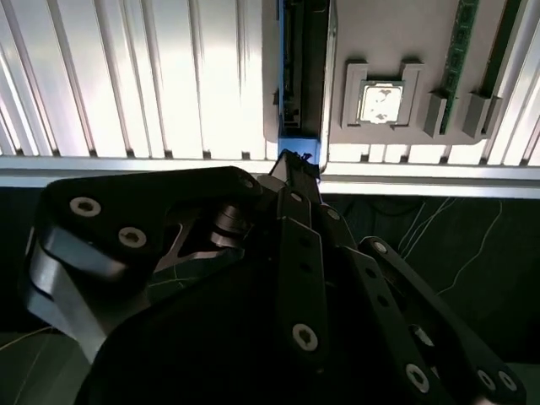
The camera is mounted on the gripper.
[request] Looking at the processor chip at pixel [381, 97], how wide is it? No need to be exact.
[reply] About 3 centimeters.
[request] What depth would a depth sensor at the camera report for the processor chip at pixel [381, 97]? No need to be exact.
[reply] About 28 centimeters.
